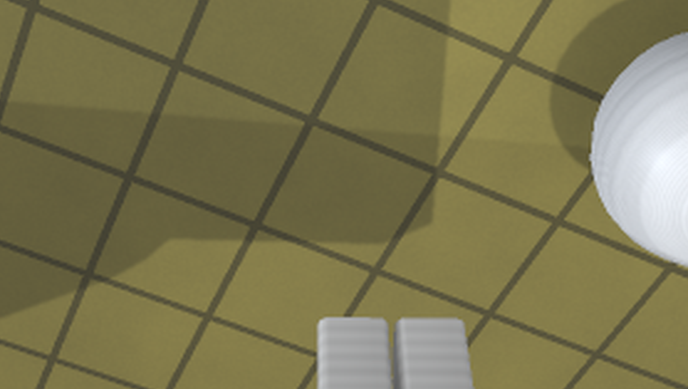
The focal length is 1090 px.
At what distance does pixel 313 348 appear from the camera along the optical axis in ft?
0.788

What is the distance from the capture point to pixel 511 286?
23.0cm

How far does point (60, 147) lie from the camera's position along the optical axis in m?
0.211

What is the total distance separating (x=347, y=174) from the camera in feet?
0.703

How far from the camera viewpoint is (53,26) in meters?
0.196

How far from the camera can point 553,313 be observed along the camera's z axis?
0.234 meters

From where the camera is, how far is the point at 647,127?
0.174m

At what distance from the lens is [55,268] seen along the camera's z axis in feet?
0.747
